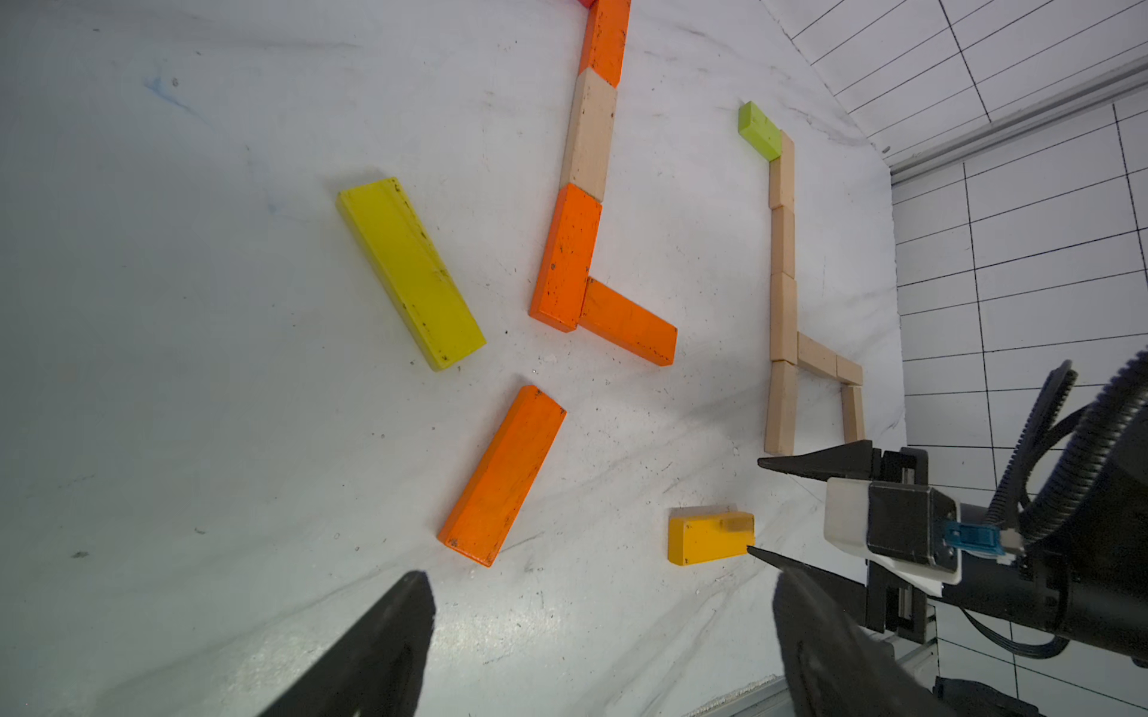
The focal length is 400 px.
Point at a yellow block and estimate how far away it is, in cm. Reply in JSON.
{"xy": [410, 272], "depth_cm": 19.6}
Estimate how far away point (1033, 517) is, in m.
0.159
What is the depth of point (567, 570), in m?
0.250
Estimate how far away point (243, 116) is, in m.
0.174
